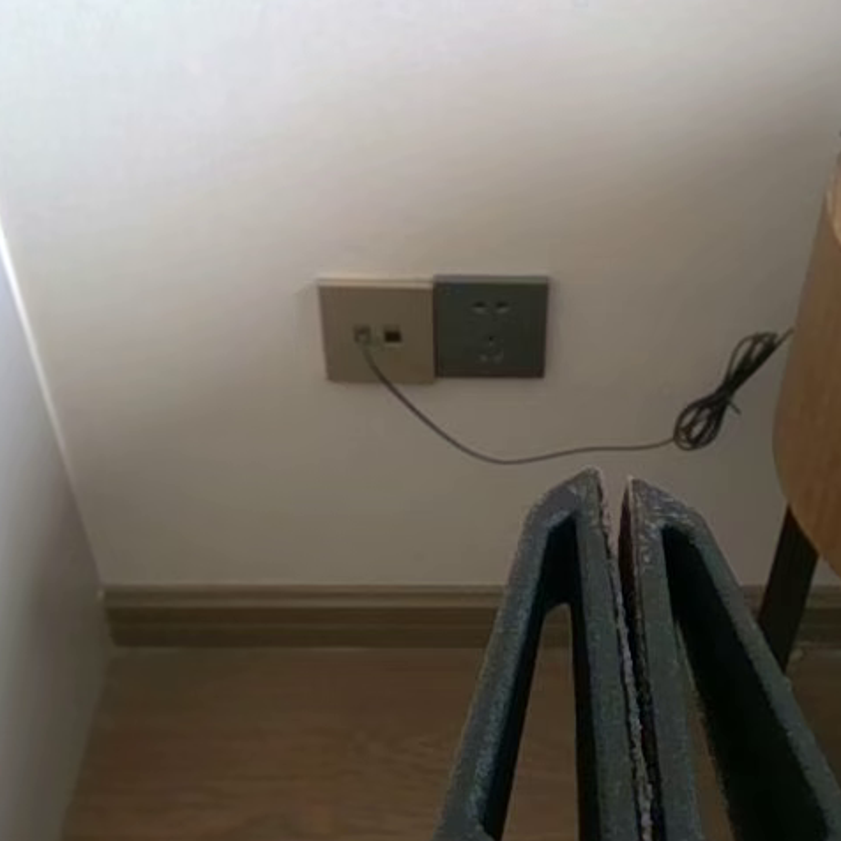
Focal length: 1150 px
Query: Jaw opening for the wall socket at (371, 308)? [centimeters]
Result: ~8.5cm
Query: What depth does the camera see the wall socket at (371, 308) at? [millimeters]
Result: ~870mm
